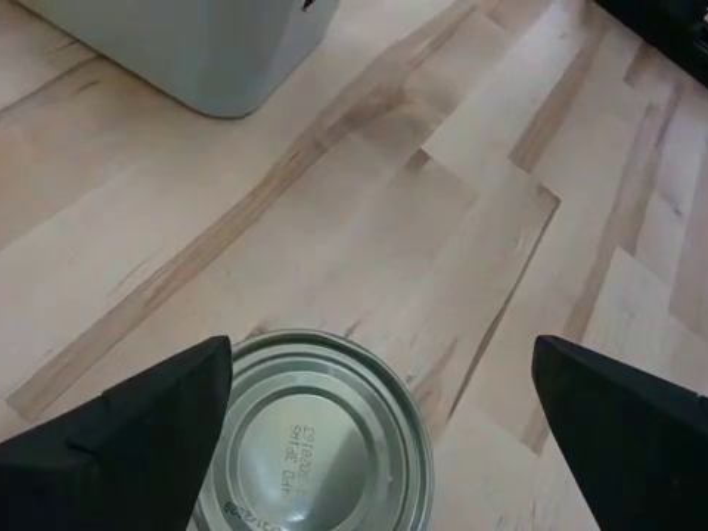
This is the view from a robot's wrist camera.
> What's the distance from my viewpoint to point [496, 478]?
The depth is 0.198 metres.
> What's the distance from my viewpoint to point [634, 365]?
The depth is 0.256 metres.
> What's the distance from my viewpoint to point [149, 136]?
The depth is 0.215 metres.
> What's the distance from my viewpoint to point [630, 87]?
The depth is 0.402 metres.
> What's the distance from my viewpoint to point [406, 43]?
The depth is 0.318 metres.
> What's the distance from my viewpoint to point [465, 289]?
The depth is 0.239 metres.
